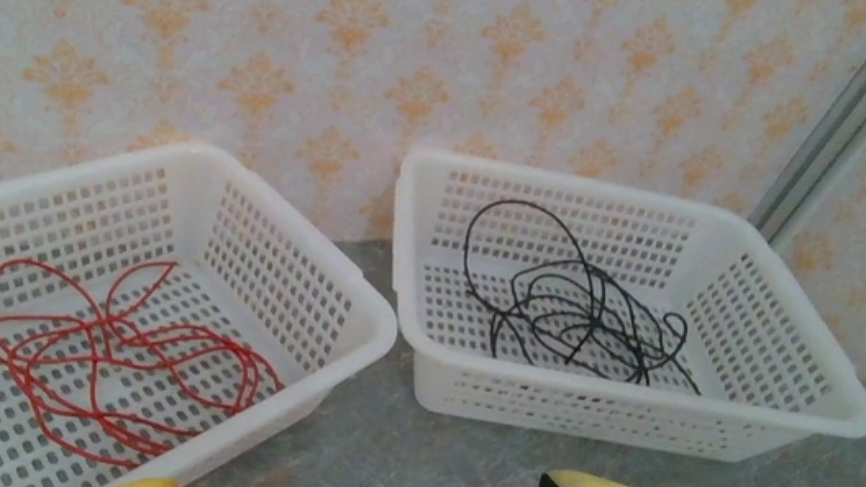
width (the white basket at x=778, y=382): 35.2cm.
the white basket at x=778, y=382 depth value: 51.8cm.
